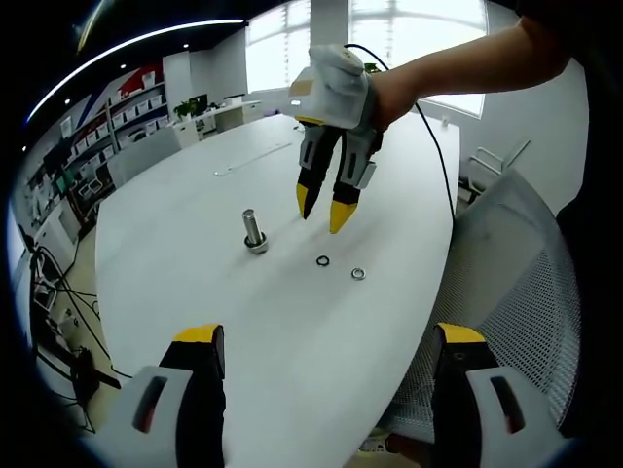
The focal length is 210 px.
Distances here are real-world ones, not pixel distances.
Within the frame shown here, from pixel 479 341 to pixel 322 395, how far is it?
15.3 cm

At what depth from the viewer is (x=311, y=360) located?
0.185 metres

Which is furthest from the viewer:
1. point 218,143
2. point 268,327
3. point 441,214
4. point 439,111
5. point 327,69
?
point 439,111

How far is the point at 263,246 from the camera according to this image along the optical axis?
293mm

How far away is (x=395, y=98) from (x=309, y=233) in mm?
232

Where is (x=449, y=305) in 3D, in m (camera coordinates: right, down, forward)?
(0.172, 0.091, 0.229)

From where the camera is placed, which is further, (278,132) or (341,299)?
(278,132)

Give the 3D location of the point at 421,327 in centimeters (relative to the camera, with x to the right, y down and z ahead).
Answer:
(11.7, 10.5, 20.6)

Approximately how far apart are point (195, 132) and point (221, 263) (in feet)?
7.735

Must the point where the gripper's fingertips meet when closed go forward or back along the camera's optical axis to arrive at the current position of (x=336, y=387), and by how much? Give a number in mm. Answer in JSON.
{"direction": "forward", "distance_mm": 47}

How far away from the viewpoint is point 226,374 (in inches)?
6.50

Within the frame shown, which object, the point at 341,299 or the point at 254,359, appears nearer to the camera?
the point at 254,359

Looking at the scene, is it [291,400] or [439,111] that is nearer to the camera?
[291,400]

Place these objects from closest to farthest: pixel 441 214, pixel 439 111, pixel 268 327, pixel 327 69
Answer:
1. pixel 327 69
2. pixel 268 327
3. pixel 441 214
4. pixel 439 111

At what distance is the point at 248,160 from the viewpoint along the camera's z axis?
583 mm

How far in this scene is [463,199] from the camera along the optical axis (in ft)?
4.725

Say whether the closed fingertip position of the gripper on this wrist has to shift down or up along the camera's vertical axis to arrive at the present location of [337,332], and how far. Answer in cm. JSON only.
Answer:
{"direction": "down", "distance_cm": 4.5}

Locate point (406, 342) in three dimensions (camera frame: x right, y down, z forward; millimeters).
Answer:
(94, 116, 194)

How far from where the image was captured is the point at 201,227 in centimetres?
34.4

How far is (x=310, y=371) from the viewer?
0.175 m

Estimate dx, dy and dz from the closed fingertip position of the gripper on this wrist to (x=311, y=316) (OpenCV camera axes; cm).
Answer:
(-1.6, 3.1, 10.8)

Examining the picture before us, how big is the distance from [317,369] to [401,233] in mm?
246

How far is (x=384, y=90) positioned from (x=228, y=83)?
4788mm

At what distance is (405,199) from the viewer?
0.407m

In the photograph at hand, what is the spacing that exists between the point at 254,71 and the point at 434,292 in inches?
177.99

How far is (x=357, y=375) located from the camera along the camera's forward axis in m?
0.171

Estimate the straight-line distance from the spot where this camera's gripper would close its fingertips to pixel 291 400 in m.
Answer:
0.109
